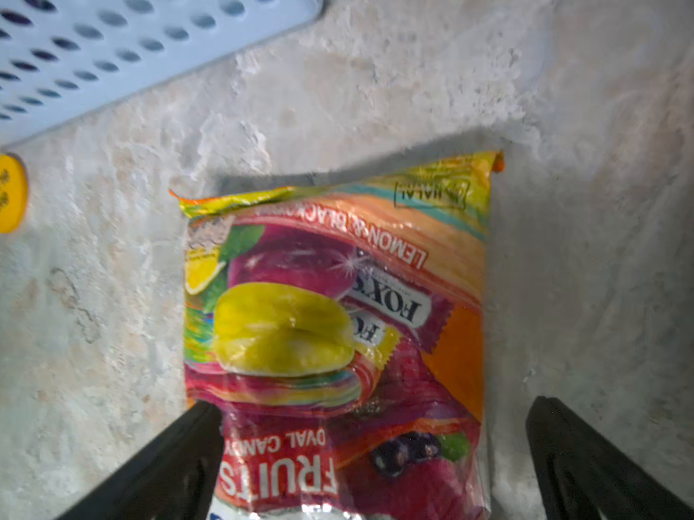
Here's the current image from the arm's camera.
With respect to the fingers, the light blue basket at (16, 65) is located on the left.
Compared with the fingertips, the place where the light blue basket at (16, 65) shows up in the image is higher.
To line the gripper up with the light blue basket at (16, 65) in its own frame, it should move 156 millimeters left and 104 millimeters up.
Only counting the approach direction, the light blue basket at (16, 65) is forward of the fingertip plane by 100 millimeters.
